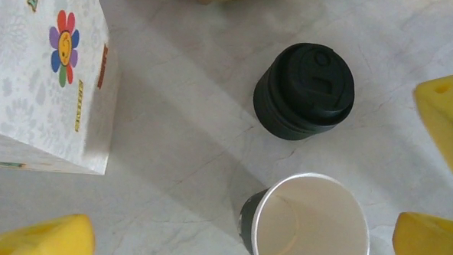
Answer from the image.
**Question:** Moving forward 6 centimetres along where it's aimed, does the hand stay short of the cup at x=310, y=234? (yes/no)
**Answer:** Yes

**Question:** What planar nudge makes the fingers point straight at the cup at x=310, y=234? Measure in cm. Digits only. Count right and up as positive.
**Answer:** (+6.6, -15.4)

